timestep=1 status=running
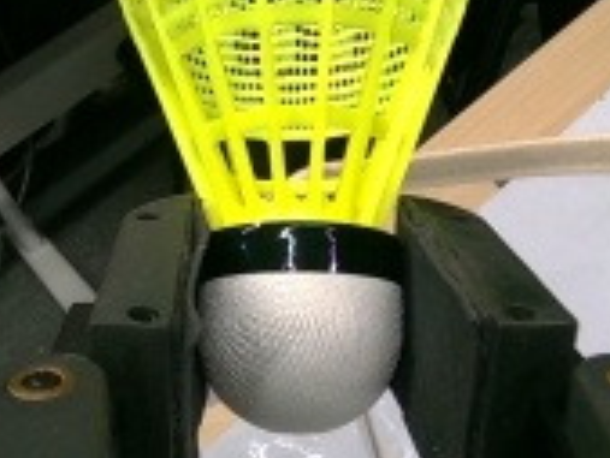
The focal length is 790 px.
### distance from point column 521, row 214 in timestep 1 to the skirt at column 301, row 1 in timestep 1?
Somewhere around 16.0 inches.

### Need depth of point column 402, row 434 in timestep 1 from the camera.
15.1 inches from the camera.

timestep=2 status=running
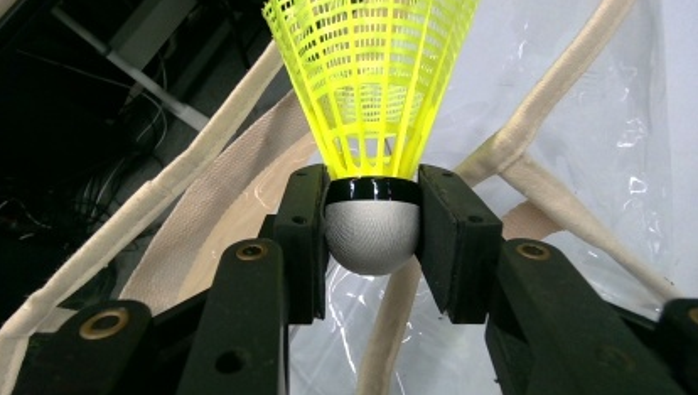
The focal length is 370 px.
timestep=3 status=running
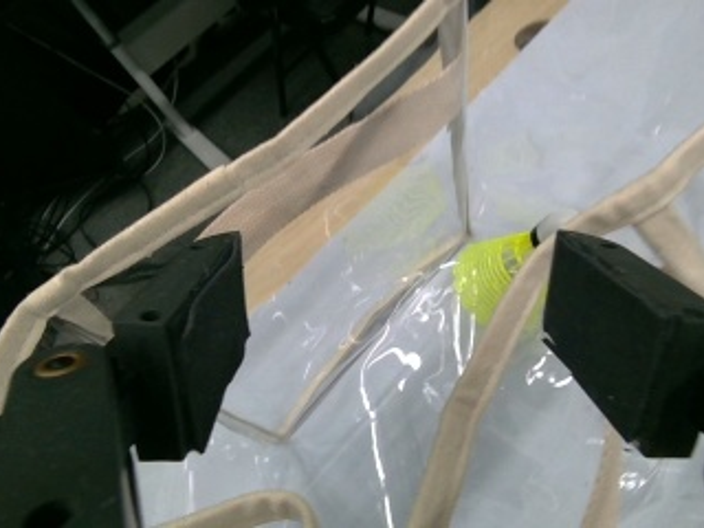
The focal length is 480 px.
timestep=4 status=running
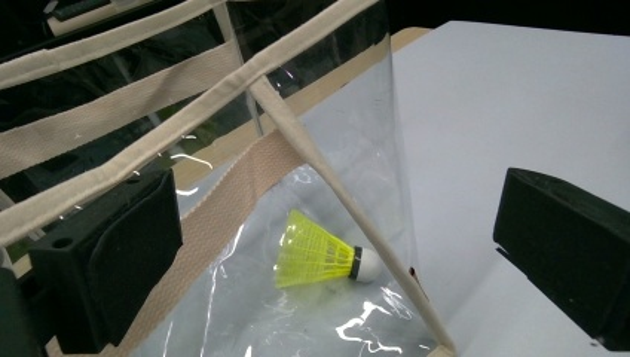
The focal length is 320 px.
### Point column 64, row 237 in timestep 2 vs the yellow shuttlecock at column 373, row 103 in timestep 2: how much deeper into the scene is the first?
52.8 inches behind.

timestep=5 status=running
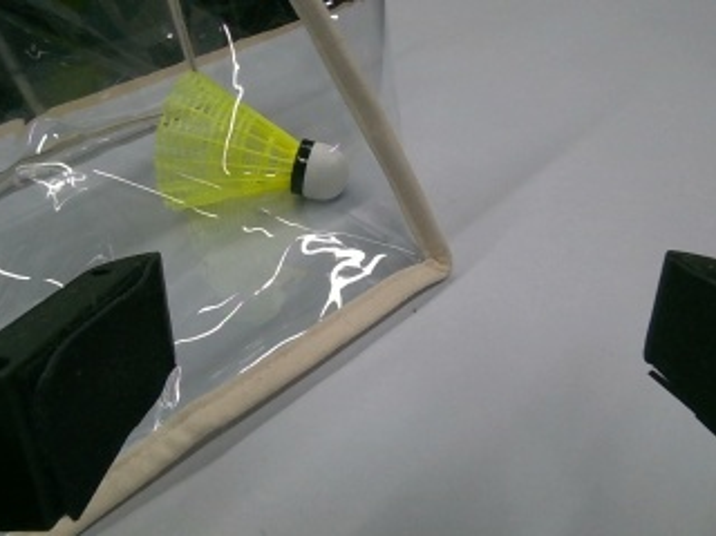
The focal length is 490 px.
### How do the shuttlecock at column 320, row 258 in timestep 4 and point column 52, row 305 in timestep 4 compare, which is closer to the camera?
It's point column 52, row 305 in timestep 4.

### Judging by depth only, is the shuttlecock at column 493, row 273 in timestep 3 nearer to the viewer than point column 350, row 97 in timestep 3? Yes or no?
no

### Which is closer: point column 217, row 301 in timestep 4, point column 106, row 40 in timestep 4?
Pretty sure it's point column 106, row 40 in timestep 4.

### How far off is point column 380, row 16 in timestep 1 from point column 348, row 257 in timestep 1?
I'd say 1.0 inches.

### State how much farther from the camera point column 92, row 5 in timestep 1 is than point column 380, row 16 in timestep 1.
That's about 60.6 inches.

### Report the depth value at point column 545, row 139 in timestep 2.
About 11.6 inches from the camera.

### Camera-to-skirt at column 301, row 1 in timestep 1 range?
Approximately 3.2 inches.

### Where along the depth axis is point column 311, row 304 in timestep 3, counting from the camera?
Looks like 14.7 inches.

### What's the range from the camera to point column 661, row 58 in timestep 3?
Somewhere near 14.8 inches.

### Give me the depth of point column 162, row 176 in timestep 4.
Somewhere near 3.2 inches.

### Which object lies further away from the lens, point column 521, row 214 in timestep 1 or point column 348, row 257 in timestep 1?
point column 521, row 214 in timestep 1

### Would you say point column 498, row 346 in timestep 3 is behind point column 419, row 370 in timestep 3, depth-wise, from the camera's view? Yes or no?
no

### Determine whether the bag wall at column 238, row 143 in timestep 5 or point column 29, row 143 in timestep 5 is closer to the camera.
The bag wall at column 238, row 143 in timestep 5, by the look of it.

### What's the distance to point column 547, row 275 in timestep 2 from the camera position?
I'd say 2.6 inches.

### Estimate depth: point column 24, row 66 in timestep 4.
Approximately 7.1 inches.

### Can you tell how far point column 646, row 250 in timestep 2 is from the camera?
Roughly 9.5 inches from the viewpoint.

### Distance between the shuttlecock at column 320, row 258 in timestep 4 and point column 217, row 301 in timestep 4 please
Looks like 4.1 inches.

